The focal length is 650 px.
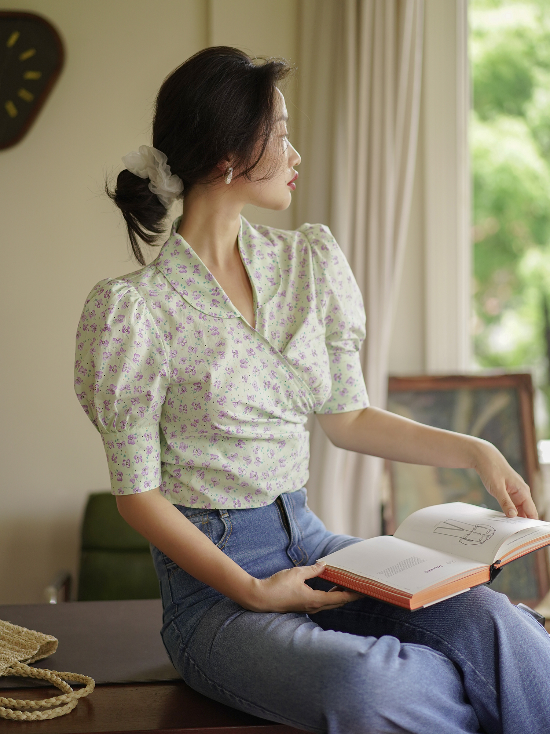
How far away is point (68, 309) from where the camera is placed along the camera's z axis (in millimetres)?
2293

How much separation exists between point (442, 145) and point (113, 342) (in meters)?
1.67

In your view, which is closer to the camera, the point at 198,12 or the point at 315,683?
the point at 315,683

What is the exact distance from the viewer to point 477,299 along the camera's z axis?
20.5ft

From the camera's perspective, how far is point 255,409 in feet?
3.89

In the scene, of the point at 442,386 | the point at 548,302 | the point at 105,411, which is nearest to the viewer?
the point at 105,411

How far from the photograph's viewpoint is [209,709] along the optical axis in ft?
3.55

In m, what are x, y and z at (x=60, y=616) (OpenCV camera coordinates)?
(-0.50, 0.58, 1.52)

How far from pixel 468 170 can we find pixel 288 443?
5.03 ft

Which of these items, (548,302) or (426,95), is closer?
(426,95)

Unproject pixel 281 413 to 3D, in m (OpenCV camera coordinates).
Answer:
(0.01, 0.09, 1.22)

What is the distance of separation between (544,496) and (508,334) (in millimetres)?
4299

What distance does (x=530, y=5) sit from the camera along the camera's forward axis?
17.2ft

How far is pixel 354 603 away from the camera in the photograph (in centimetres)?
113

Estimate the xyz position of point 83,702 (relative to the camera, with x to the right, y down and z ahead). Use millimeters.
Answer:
(-334, 582, 1131)

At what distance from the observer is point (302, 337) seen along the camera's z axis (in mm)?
1252

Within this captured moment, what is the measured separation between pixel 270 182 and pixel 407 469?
1214 millimetres

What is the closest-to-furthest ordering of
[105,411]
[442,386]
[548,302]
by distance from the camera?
[105,411] → [442,386] → [548,302]

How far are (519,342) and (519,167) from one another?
1572mm

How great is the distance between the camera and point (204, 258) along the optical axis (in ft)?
4.17

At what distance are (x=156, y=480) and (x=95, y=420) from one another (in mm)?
152

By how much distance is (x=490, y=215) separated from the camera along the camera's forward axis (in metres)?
5.96

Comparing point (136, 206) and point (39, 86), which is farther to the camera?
point (39, 86)
